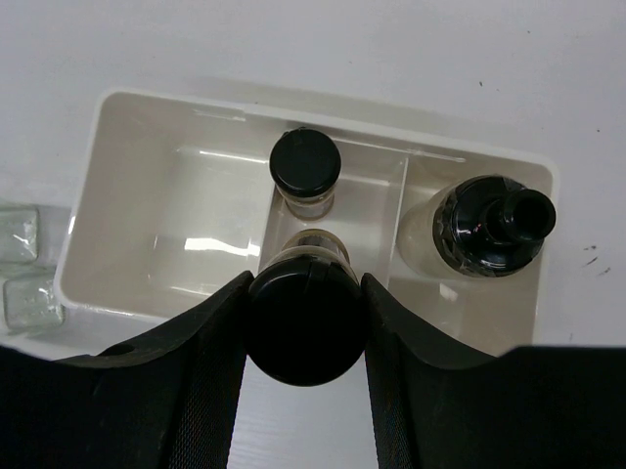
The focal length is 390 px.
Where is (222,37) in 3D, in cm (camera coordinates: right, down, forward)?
(-8.9, -17.4, 34.2)

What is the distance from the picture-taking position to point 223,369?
0.341 ft

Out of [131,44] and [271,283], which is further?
[131,44]

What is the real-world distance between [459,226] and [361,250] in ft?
0.394

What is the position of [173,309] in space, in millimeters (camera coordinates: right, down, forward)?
(-105, 55, 271)

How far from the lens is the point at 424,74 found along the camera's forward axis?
337mm

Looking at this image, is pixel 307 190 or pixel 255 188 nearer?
pixel 307 190

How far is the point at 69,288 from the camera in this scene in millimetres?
235

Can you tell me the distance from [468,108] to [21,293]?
41.5 cm

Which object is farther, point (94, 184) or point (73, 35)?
point (73, 35)

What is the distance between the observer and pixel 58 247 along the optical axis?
32.5 cm

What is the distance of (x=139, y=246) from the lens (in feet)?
1.005

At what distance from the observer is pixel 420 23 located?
13.44 inches

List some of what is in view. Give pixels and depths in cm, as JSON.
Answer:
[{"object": "whitish jar", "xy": [489, 230], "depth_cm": 19.6}]

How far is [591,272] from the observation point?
32.0cm

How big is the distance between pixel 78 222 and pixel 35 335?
0.500 ft

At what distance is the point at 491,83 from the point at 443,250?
0.654 ft

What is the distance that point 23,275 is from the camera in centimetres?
32.3
